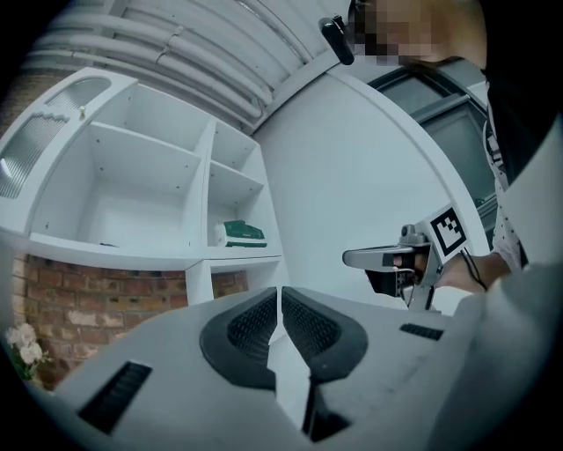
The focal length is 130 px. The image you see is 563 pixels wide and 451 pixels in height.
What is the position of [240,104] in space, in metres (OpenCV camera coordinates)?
(-0.339, -0.998, 0.861)

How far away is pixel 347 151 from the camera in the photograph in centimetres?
67.3

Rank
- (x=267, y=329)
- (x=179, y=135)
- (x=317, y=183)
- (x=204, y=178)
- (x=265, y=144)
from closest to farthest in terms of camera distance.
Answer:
(x=267, y=329), (x=204, y=178), (x=179, y=135), (x=317, y=183), (x=265, y=144)

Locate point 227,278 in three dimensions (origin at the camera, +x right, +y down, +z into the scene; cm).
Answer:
(-26.1, 26.6, 59.2)

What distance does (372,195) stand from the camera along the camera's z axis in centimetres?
57.3

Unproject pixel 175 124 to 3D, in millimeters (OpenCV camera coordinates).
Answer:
(-491, -463, 432)

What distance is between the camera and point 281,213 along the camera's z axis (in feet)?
3.110

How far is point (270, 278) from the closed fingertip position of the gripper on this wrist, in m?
0.423

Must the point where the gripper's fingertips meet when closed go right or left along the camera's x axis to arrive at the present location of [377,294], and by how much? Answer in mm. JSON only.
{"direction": "right", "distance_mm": 441}

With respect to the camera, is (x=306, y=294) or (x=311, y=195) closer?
(x=306, y=294)

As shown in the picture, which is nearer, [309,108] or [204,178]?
[204,178]

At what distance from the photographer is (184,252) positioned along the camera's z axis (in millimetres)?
249

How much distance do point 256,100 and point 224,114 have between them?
1.186ft

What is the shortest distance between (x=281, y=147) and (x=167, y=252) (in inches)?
43.50

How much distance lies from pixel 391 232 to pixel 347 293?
1.207 feet

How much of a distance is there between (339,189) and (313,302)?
2.377 feet

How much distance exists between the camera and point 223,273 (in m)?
0.587

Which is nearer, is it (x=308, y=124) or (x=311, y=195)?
(x=311, y=195)

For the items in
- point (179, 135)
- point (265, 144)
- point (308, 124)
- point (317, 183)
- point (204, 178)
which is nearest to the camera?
point (204, 178)

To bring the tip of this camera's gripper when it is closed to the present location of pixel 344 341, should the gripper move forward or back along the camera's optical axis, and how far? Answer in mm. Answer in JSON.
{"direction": "back", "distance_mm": 67}

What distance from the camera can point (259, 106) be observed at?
3.371ft

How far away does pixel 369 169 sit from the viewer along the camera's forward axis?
589 millimetres

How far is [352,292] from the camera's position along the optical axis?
1.892 feet

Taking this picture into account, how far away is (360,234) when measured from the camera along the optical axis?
0.595 m

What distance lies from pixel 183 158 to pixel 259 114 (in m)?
1.038

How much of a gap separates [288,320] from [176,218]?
1.829 ft

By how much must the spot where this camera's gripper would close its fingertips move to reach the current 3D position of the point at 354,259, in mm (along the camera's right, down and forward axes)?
(104, 1, 74)
